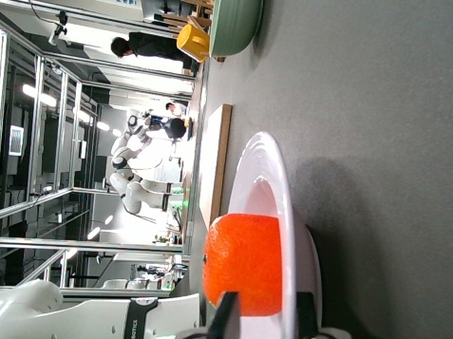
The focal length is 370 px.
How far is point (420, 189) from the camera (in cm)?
13.5
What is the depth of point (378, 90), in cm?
17.1
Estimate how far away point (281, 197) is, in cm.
17.0
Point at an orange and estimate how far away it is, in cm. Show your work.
Location: (243, 265)
Endpoints: (243, 214), (243, 315)
Size in the image = 315 - 214 = 101 px
True size ~ 5.6 cm
Distance from the camera = focal length * true size / size in the image = 370 * 5.6 / 101 = 20.5 cm
